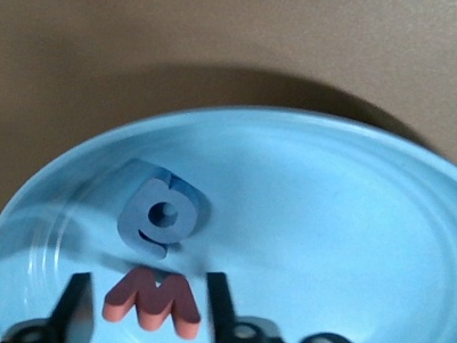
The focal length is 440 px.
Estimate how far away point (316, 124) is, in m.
0.111
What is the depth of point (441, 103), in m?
0.131
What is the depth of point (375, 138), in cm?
11.3
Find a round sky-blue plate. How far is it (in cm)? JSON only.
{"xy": [402, 235], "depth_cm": 15.1}
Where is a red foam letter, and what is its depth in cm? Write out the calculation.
Location: (151, 299)
Endpoints: (110, 290), (199, 310)
Span in the image = √((199 − 110)² + (310 − 290)²) = 91 px
Actual span ≈ 3.4 cm
Distance = focal length × actual span ÷ span in the image = 440 × 3.4 ÷ 91 = 16.4 cm
